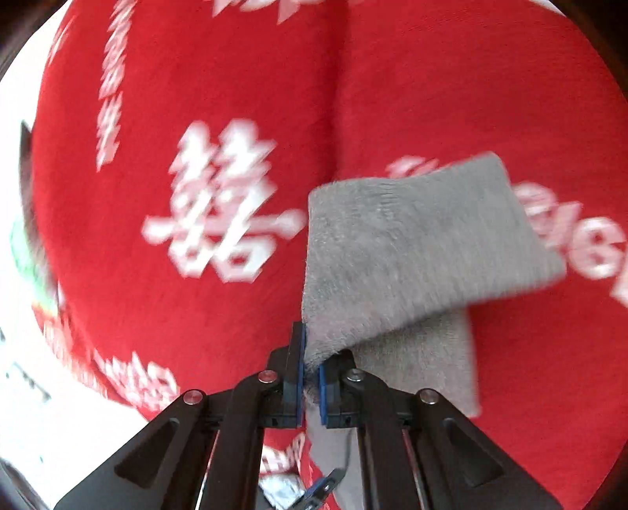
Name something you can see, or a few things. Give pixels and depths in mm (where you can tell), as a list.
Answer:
- grey sleeve [412, 251]
- red sofa [196, 98]: 229 mm

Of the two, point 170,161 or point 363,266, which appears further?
point 170,161

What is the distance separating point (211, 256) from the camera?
329 millimetres

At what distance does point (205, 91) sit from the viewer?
0.225 meters

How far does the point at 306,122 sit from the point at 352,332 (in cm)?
26.0

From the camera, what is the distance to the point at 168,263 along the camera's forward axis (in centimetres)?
32.9

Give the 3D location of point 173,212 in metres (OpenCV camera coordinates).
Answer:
(-0.191, -0.075, 0.297)

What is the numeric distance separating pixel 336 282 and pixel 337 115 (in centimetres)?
23.8

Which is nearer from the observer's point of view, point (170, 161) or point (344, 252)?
point (344, 252)

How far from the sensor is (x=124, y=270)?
0.328 m

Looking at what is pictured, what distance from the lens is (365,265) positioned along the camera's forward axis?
12.7 centimetres

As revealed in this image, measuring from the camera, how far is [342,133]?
0.269m

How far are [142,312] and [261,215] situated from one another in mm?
290

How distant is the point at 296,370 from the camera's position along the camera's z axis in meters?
0.090

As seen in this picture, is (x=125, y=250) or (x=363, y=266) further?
(x=125, y=250)

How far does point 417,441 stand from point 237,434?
2.28 inches

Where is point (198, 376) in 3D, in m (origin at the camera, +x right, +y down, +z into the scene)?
(-0.231, 0.232, 0.432)

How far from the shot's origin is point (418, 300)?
0.109m
